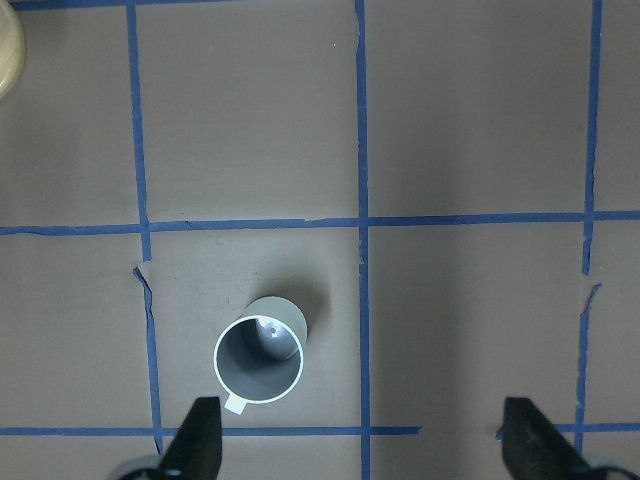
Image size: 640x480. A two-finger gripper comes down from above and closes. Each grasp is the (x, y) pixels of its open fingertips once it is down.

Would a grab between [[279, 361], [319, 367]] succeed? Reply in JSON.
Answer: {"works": true}

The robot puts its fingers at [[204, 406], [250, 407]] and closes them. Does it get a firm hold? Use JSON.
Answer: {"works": false, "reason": "misses"}

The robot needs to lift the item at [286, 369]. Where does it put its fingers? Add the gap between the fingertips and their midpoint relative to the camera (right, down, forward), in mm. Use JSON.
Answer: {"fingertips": [[277, 358], [317, 382]], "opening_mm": 45, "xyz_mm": [-26, 128, 450]}

